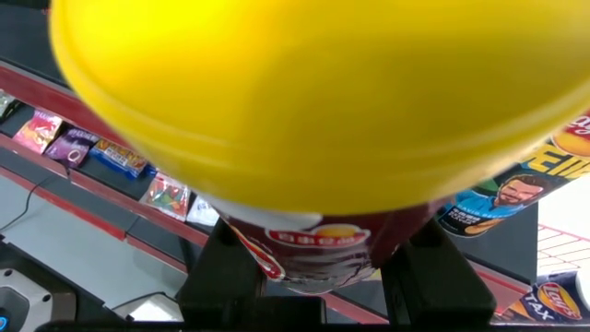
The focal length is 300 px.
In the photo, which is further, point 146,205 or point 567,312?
point 146,205

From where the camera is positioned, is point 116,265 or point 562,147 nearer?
point 562,147

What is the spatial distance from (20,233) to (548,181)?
5.129 ft

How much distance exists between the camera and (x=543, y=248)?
516 millimetres

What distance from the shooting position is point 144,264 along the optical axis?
1.12 metres

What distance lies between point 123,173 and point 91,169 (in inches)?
3.53

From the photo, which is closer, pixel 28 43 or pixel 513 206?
pixel 513 206

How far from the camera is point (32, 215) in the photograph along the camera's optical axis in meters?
1.20

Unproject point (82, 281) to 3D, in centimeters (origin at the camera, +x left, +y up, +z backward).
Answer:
(74.3, -41.5, -108.9)

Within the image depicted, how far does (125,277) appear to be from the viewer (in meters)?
1.10

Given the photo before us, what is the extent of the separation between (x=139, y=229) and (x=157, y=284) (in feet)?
0.68

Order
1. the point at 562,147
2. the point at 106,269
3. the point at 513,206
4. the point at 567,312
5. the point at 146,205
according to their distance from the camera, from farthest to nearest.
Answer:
the point at 106,269 → the point at 146,205 → the point at 567,312 → the point at 513,206 → the point at 562,147

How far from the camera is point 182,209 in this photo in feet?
2.36

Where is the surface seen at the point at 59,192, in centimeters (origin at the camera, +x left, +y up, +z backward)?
(90.0, -10.4, -118.8)

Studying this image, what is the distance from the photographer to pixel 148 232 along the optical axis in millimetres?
1104

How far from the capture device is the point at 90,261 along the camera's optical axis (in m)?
1.12

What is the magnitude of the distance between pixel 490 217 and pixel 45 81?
515mm

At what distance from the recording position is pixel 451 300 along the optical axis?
7.0 centimetres

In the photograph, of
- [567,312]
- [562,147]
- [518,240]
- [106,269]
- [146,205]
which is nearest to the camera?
[562,147]

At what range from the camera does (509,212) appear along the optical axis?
0.23 m

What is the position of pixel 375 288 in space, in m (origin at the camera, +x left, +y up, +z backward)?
(-0.178, -0.258, -0.640)

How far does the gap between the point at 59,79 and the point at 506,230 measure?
53.8cm

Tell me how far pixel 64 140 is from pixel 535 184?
0.98m
